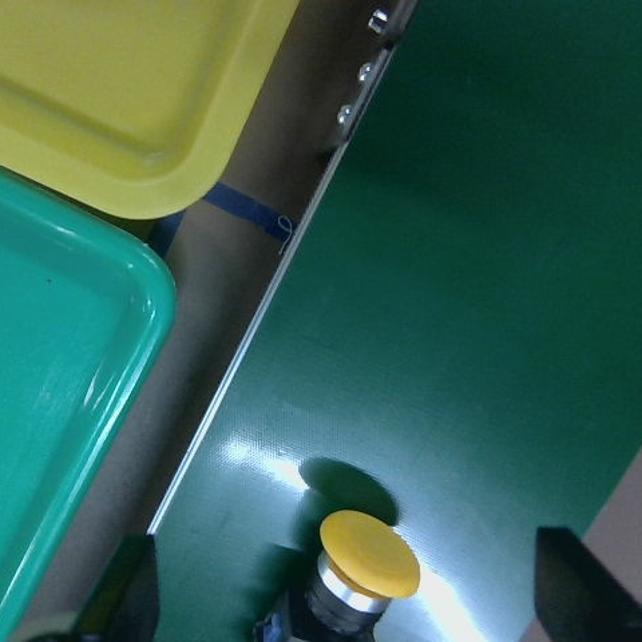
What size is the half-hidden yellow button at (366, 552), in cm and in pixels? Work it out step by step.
True span ≈ 3.8 cm
Edge pixels: (329, 515), (409, 596)
Span in pixels = √((409 - 329)² + (596 - 515)²) = 114 px
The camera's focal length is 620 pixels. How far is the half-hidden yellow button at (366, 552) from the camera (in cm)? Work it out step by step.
Distance = focal length × true span / span in pixels = 620 × 3.8 / 114 = 20.7 cm
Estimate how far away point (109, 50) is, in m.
0.250
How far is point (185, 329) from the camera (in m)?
0.279
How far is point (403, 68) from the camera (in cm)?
19.6
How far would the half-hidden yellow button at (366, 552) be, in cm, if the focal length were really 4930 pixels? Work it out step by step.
Distance = focal length × true span / span in pixels = 4930 × 3.8 / 114 = 164.3 cm
